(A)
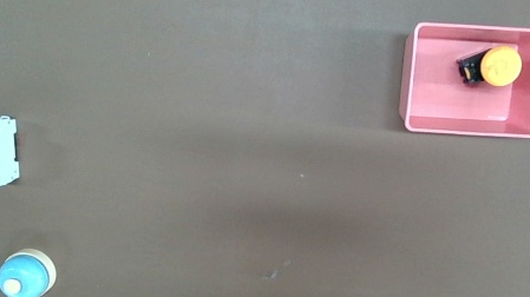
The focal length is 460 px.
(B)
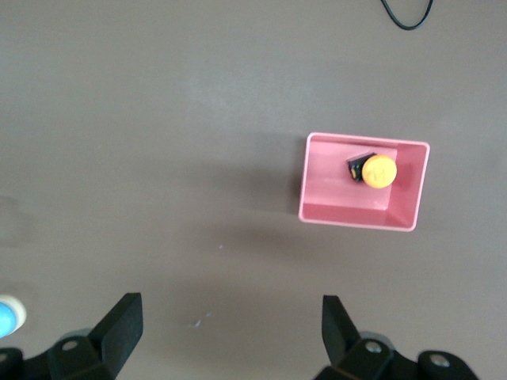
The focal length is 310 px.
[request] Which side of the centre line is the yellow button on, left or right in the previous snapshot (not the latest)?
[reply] right
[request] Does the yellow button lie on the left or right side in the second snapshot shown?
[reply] right
